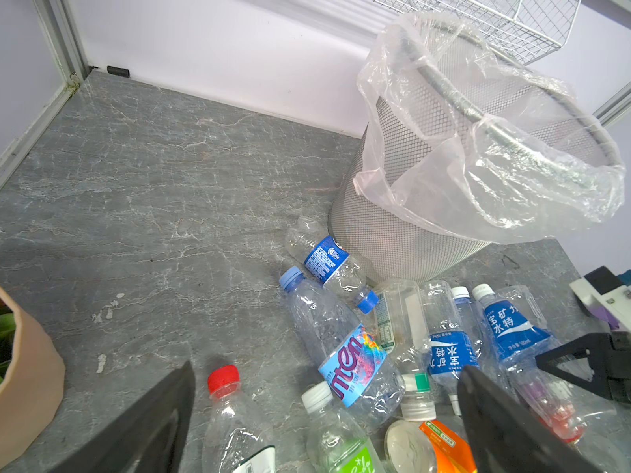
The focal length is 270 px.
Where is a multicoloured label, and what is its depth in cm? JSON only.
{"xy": [350, 368], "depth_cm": 30.3}
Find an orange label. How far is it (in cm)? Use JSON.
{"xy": [449, 444], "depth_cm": 29.7}
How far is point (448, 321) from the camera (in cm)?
37.9
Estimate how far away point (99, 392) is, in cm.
26.4
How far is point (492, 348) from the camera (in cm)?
39.6
